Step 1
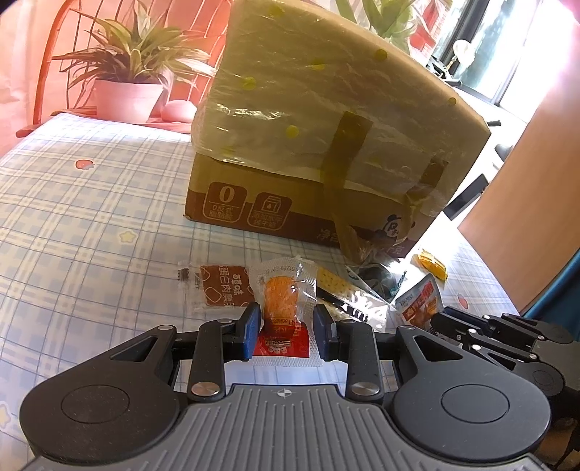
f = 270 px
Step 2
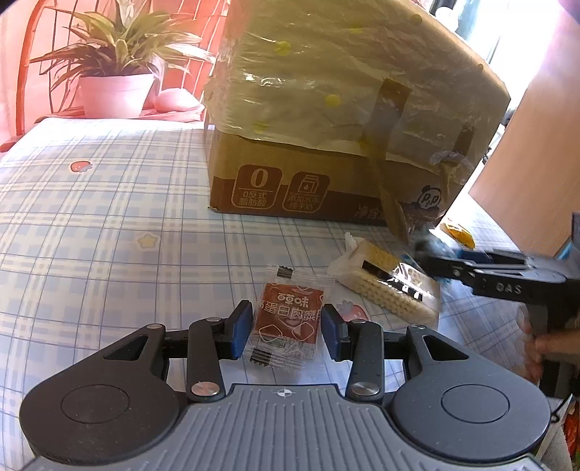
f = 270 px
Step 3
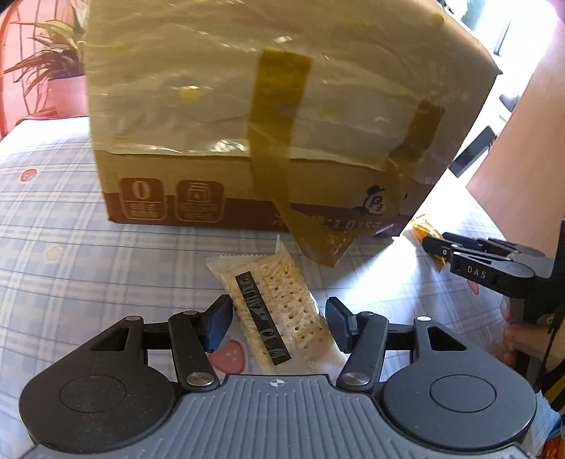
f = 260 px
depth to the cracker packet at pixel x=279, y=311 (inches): 5.4
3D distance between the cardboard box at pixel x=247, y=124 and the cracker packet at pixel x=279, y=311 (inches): 4.1
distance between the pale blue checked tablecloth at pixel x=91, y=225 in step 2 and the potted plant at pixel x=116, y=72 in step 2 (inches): 12.8
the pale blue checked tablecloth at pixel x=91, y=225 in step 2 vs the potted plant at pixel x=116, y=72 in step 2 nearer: pale blue checked tablecloth
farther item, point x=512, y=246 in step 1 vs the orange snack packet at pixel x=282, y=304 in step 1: point x=512, y=246 in step 1
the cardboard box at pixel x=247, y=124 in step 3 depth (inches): 5.5
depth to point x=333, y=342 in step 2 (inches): 4.0
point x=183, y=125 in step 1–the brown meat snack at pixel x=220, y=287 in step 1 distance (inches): 16.2
